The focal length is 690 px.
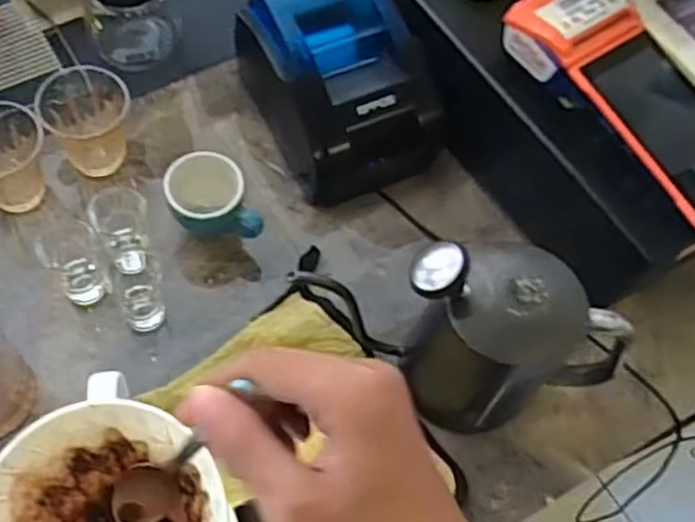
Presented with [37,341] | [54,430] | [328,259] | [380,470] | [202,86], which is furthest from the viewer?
[202,86]

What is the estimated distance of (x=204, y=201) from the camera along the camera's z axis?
0.593 metres

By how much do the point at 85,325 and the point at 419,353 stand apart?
0.889 feet

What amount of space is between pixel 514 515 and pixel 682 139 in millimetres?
451

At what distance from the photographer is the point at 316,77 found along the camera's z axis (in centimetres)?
58.1

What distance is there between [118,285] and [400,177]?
26.3 centimetres

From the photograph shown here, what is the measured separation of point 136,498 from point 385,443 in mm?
157

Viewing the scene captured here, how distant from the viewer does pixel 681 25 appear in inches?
23.60

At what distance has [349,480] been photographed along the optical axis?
0.234 metres

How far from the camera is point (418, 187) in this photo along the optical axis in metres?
0.644

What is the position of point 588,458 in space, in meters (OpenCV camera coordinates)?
(0.184, 0.154, 0.547)

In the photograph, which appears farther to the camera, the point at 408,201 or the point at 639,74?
the point at 639,74

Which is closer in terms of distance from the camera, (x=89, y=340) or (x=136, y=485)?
(x=136, y=485)

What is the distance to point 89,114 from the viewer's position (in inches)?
24.42

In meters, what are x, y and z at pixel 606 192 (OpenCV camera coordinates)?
(0.190, -0.049, 0.552)

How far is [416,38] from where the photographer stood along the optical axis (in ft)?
2.053

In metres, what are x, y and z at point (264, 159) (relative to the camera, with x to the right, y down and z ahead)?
(-0.078, -0.093, 0.648)

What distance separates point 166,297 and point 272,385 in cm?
35.9

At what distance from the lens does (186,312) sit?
0.574 metres

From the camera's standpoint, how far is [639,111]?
79.0 centimetres

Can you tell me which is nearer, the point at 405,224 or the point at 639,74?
the point at 405,224

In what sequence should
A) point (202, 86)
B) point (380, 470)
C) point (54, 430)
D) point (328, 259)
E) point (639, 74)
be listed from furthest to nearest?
point (639, 74)
point (202, 86)
point (328, 259)
point (54, 430)
point (380, 470)

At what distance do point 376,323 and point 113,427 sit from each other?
309 mm
